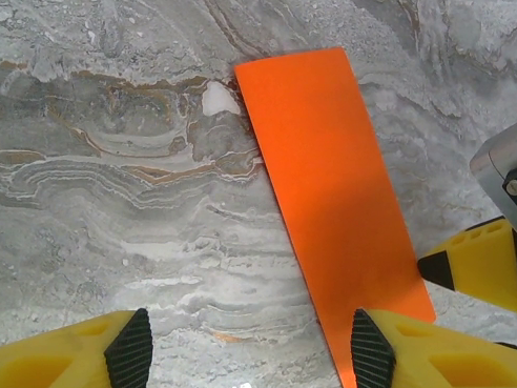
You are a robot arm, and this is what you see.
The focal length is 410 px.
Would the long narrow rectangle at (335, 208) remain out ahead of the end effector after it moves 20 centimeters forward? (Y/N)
N
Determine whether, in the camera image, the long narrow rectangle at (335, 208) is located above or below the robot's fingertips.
above
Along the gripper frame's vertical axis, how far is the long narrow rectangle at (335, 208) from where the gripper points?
down by 4.6 centimeters
